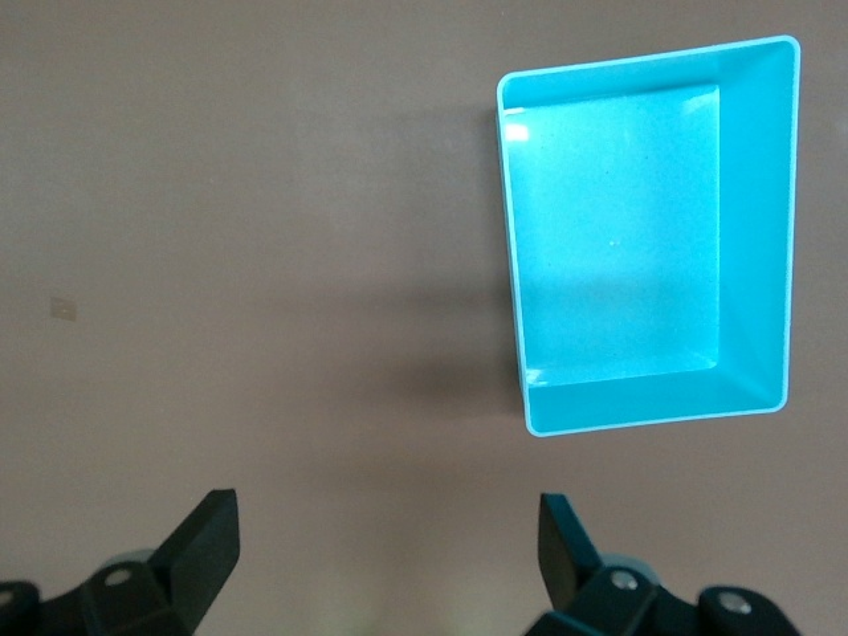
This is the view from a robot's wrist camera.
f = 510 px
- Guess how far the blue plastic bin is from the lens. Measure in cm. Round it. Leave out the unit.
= 53
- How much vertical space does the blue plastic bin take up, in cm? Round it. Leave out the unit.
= 9
